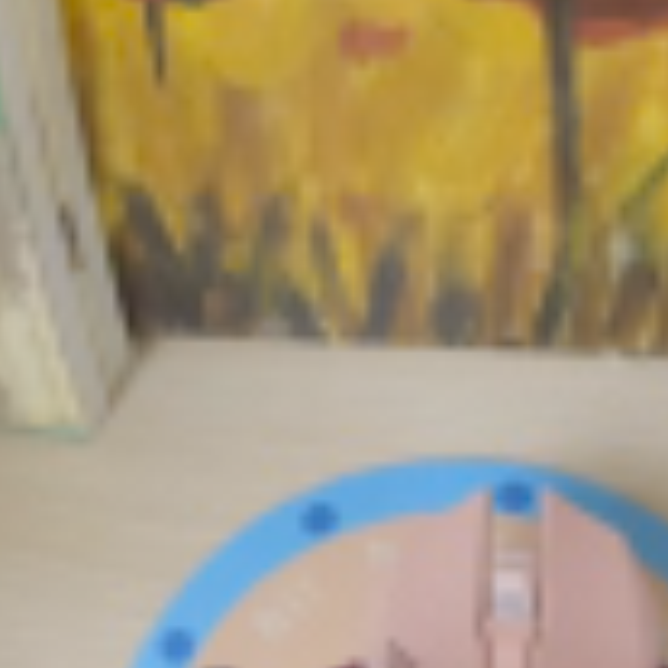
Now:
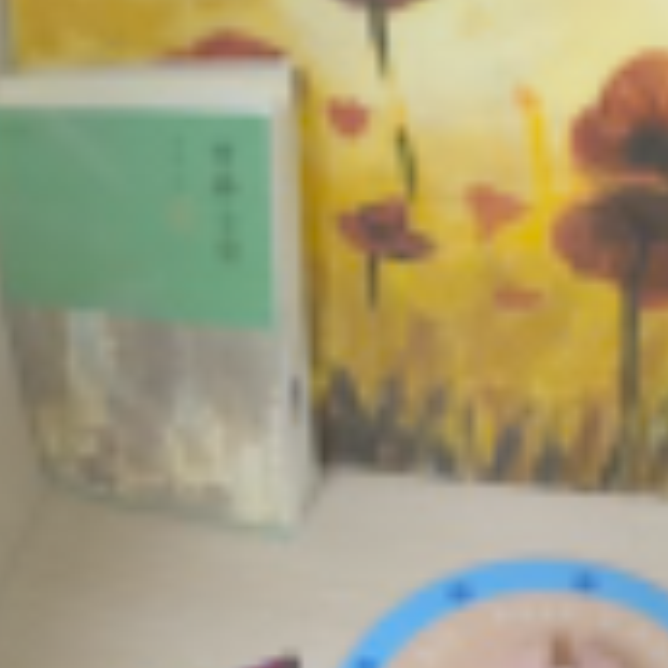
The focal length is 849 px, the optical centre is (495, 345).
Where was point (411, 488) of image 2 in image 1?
[255, 359]
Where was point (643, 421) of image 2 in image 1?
[595, 233]
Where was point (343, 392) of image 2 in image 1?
[143, 220]
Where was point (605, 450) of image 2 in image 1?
[537, 283]
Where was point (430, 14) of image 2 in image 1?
out of view
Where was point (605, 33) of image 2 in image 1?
out of view
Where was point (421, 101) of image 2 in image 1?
out of view
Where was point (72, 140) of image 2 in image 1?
out of view
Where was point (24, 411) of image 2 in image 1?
out of view
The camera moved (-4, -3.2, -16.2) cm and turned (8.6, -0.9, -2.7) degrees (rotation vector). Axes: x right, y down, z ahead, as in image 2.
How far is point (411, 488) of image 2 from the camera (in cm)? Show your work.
Match in image 1: (255, 359)
Lens distortion: too large to triangulate
Estimated depth ~ 48.3 cm
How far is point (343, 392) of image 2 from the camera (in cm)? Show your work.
Match in image 1: (143, 220)
Lens distortion: too large to triangulate
Estimated depth ~ 45.8 cm
